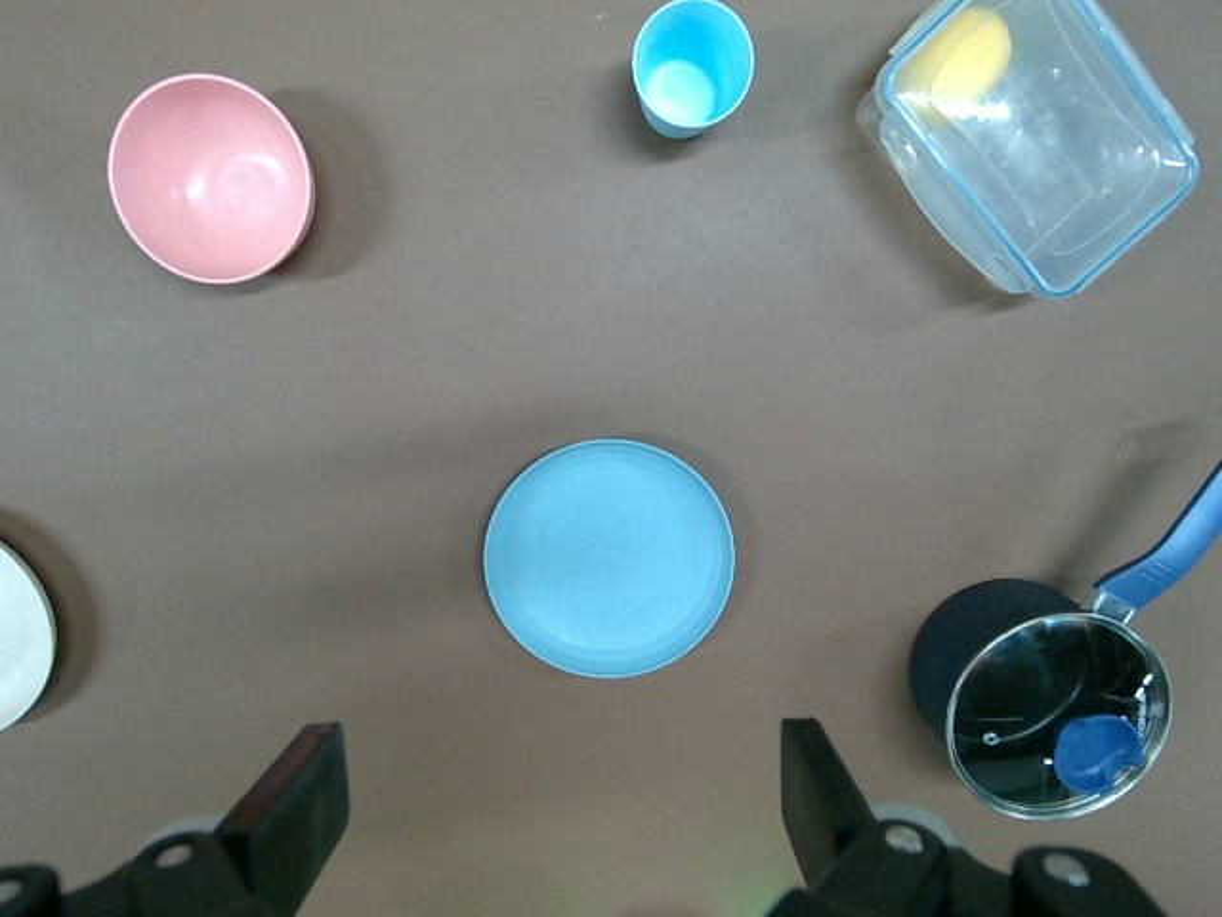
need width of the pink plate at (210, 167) about 13.7 cm
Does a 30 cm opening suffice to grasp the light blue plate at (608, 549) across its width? yes
